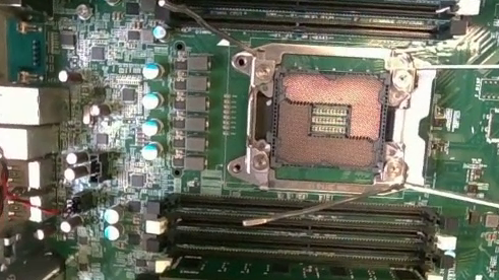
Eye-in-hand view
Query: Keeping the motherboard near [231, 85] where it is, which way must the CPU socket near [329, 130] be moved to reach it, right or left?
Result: left
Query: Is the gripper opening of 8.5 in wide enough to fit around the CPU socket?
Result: Yes
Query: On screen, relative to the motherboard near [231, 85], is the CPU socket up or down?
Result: down
